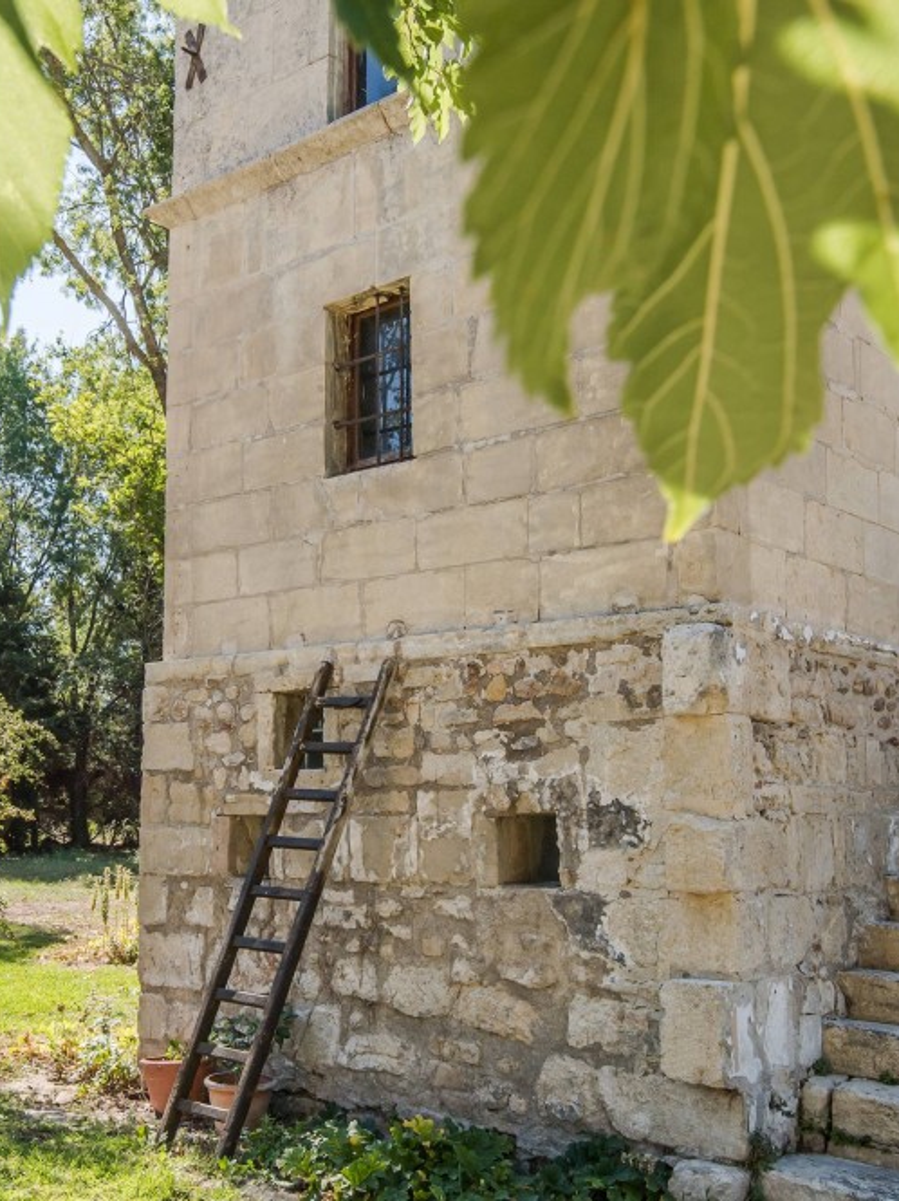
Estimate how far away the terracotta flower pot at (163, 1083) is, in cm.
596.5
